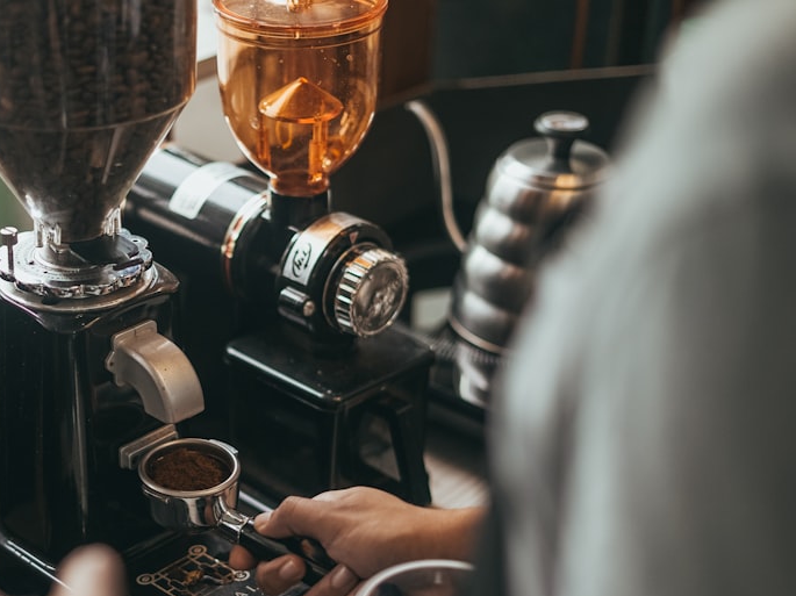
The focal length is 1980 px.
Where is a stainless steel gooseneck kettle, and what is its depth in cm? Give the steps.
Location: (508, 237)
Opposite edges: (454, 388), (554, 112)
Apparent span = sqrt((554 - 454)^2 + (388 - 112)^2) = 294 px
Real span ≈ 24.3 cm
Depth = focal length * real span / apparent span = 1980 * 24.3 / 294 = 163.7 cm
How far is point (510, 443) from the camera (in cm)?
95.7
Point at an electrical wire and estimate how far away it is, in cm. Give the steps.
Location: (439, 169)
Opposite edges: (420, 100), (463, 252)
Apparent span = sqrt((463 - 420)^2 + (252 - 100)^2) = 158 px
Real span ≈ 14.4 cm
Depth = focal length * real span / apparent span = 1980 * 14.4 / 158 = 180.5 cm
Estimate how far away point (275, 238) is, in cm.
145.2
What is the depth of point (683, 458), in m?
0.896
